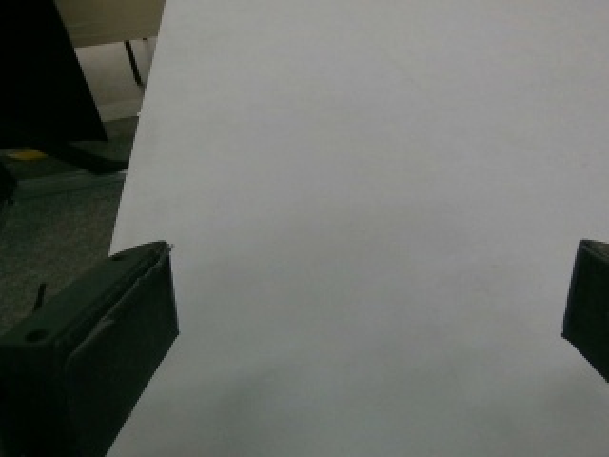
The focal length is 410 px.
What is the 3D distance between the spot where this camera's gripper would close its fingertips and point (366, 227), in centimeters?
5.2

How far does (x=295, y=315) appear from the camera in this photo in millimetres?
140

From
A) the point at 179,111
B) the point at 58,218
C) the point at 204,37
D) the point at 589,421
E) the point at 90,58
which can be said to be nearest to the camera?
the point at 589,421

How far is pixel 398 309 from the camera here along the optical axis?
0.455 ft

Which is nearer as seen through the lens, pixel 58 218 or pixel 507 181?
pixel 507 181

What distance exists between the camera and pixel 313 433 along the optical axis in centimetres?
11.5

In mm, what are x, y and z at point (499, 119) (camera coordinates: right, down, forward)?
(100, -56, 205)

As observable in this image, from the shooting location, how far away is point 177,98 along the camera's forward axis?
0.766ft

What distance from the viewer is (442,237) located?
0.518 feet

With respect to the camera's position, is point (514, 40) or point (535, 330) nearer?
point (535, 330)

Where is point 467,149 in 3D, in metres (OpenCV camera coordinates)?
(0.077, -0.037, 0.191)

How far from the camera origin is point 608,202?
16.4 centimetres

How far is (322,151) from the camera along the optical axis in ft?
0.644

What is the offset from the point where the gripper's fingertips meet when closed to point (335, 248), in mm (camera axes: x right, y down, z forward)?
(-4, 0, 45)

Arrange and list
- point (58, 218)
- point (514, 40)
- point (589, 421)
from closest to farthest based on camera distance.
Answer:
point (589, 421) < point (514, 40) < point (58, 218)

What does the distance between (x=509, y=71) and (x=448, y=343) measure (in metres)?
0.183

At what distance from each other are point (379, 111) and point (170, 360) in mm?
156

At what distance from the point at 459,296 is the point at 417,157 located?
75mm

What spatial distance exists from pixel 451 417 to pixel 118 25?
99.2 cm

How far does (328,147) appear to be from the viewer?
198 millimetres

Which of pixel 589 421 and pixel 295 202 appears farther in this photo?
pixel 295 202

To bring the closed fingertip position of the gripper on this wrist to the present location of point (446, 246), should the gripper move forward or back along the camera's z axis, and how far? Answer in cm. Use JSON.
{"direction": "forward", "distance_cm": 4.2}

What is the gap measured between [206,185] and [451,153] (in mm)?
114

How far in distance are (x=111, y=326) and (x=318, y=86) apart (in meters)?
0.196

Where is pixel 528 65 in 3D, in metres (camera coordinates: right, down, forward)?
(0.134, -0.097, 0.238)

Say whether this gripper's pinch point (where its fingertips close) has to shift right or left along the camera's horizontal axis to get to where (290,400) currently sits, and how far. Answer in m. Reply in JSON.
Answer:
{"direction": "left", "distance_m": 0.020}

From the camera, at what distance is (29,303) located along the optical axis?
0.796m
